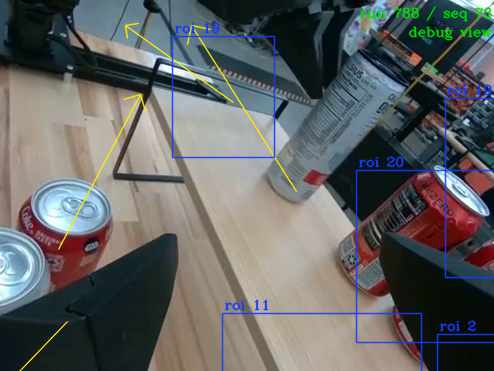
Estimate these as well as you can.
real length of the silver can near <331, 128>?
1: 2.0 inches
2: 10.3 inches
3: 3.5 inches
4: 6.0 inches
4
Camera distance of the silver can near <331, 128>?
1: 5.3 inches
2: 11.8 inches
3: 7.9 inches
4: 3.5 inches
2
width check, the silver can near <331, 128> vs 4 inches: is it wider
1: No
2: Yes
1
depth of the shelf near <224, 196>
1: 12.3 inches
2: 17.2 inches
1
